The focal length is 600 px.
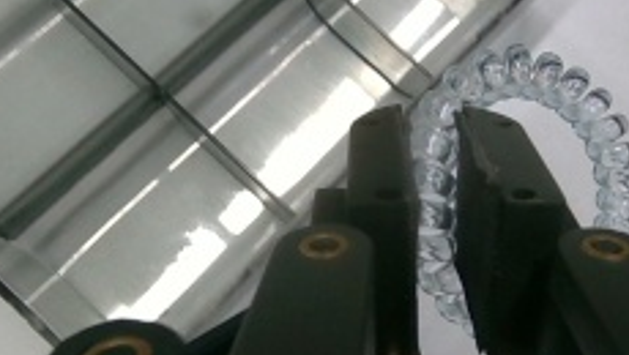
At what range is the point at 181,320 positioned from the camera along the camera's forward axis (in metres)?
0.18

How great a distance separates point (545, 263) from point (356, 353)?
3.8 cm

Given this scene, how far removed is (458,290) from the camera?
11.0 centimetres

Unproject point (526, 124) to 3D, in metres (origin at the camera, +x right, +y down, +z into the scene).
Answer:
(0.074, -0.019, 0.201)

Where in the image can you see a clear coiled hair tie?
(537,140)

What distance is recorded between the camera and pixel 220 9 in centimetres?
20.8

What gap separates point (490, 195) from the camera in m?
0.09

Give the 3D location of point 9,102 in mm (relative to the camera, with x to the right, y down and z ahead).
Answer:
(-94, -23, 201)

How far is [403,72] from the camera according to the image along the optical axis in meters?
0.20

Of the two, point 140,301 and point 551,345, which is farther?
point 140,301

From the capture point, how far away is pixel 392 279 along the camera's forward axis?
0.09 meters

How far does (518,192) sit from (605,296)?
2.3 cm

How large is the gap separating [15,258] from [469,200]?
5.70 inches

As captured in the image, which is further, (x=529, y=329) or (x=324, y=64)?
(x=324, y=64)

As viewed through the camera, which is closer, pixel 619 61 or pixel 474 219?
pixel 474 219

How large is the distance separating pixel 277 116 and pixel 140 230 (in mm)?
56

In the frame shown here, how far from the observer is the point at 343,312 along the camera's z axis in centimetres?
6.8

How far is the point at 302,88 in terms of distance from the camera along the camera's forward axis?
203 millimetres
